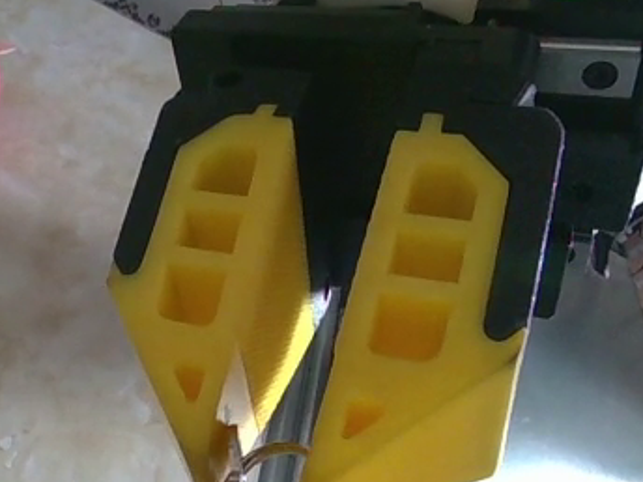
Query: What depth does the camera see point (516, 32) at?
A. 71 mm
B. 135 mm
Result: B
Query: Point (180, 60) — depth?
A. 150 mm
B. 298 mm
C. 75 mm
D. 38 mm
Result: A
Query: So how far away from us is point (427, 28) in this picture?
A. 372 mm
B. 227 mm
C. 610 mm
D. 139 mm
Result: D
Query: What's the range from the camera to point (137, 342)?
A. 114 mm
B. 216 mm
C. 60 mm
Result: A
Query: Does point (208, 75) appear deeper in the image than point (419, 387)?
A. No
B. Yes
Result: B
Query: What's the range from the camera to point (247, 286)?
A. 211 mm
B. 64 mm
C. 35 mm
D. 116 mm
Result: D
